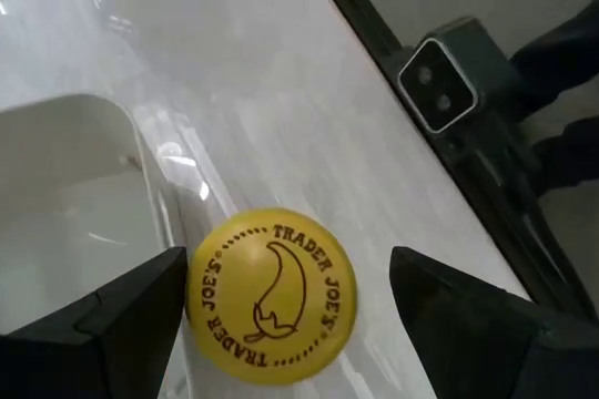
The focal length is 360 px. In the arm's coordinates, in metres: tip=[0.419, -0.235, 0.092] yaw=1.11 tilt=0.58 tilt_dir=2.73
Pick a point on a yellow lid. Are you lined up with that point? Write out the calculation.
Yellow lid: pixel (271, 305)
Going straight down, the gripper lands at: (292, 265)
Error right in the picture ≈ -0.007 m
Error up in the picture ≈ -0.011 m
Picture right, in the arm's axes = (cos(yaw), sin(yaw)) = (cos(1.11), sin(1.11)) = (0.445, 0.896)
Picture up, in the arm's axes = (-sin(yaw), cos(yaw)) = (-0.896, 0.445)
Move = error right × picture right + error up × picture up = -0.007 × (0.445, 0.896) + (-0.011) × (-0.896, 0.445) = (0.007, -0.011) m
Target = tip + move = (0.419, -0.235) + (0.007, -0.011) = (0.426, -0.246) m
Distance to move = √(0.007² + (-0.011)²) = 0.013 m
Lined up (within 0.02 m)? 0.013 < 0.02, so yes
